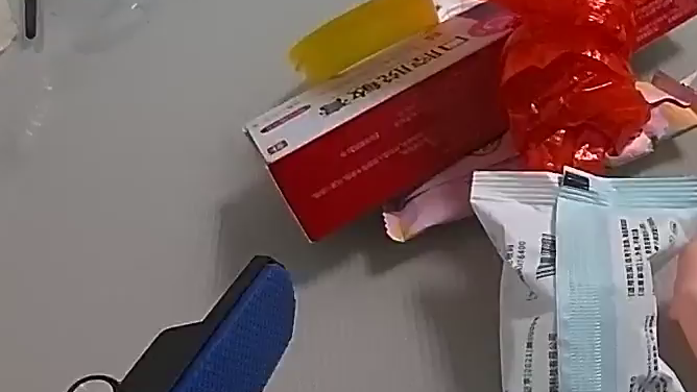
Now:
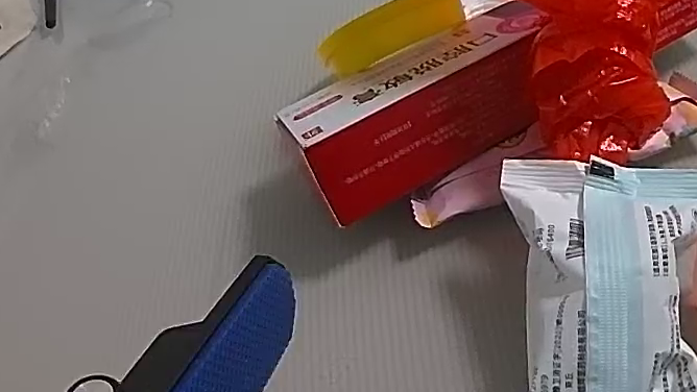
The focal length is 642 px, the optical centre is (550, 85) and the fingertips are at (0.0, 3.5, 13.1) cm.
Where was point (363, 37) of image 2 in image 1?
[334, 41]
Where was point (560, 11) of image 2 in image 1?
[531, 13]
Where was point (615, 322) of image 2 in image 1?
[587, 345]
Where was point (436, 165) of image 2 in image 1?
[407, 176]
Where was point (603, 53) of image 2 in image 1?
[575, 58]
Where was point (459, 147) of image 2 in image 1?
[430, 157]
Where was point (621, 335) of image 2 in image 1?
[595, 358]
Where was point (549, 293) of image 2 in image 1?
[520, 313]
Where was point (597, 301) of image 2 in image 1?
[568, 323]
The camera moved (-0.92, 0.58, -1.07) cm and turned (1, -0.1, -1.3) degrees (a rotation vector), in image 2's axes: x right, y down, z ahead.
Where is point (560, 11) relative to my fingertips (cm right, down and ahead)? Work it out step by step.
In image 1: (531, 13)
Lens distortion: small
Corrected for the turn = (531, 13) rotated by (-1, 0.1, 1.3) degrees = (534, 24)
Shift in x = 534 - 560 = -26 px
Pixels from centre = 534 - 550 = -16 px
Depth = (focal length · move right - pixels from centre · move ahead) / shift = (642 · (-0.92) - (-16) · (-1.07)) / (-26) = (-590.64 - 17.12) / (-26) = -607.76 / (-26) = 23.4 cm
Right of the camera = (x - centre x) · depth / focal length = (560 - 550) · 23.4 / 642 = 0.4 cm
Down from the camera = (y - centre y) · depth / focal length = (11 - 85) · 23.4 / 642 = -2.7 cm
From the fingertips = (right, down, depth) - fingertips = (0.4, -2.7, 23.4) - (0.0, 3.5, 13.1) = (0.4, -6.2, 10.3) cm
Would the fingertips close on that exact spot? no
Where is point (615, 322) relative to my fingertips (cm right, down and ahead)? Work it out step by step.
In image 1: (587, 345)
Lens distortion: large, but it has little effect on this depth
Corrected for the turn = (587, 345) rotated by (-1, 0.1, 1.3) degrees = (582, 359)
Shift in y = 359 - 322 = 37 px
Pixels from centre = 359 - 85 = 274 px
Depth = (focal length · move down - pixels from centre · move ahead) / shift = (642 · 0.58 - 274 · (-1.07)) / 37 = (372.36 - (-293.18)) / 37 = 665.54 / 37 = 18.0 cm
Right of the camera ≈ 1.9 cm
Down from the camera ≈ 7.0 cm
From the fingertips = (right, down, depth) - fingertips = (1.9, 7.0, 18.0) - (0.0, 3.5, 13.1) = (1.9, 3.5, 4.9) cm
Would the fingertips close on that exact spot? no
